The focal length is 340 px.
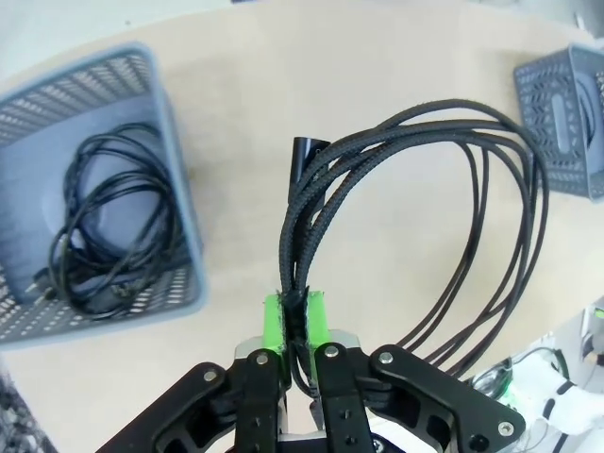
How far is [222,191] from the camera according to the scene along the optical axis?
0.374 m

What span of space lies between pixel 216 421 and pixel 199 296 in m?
0.174

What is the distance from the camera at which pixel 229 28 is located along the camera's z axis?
34.3 cm

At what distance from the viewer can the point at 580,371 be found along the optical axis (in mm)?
2039

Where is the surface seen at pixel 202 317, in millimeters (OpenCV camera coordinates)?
(-122, 104, 392)

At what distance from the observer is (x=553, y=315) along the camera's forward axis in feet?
1.758

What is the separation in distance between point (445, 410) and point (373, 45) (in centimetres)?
41.3

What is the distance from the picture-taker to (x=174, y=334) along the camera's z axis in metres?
0.388

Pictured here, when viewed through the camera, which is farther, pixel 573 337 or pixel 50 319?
pixel 573 337

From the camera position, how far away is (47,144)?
12.45 inches

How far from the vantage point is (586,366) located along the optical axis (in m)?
2.058

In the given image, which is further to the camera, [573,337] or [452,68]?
[573,337]

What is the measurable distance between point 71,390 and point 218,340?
24.2 cm

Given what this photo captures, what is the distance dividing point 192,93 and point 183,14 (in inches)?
4.08

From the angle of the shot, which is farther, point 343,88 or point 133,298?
point 343,88

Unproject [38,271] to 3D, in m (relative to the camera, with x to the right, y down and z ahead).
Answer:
(-0.333, 0.050, 0.337)

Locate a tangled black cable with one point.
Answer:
(104, 226)

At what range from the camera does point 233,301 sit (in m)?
0.397
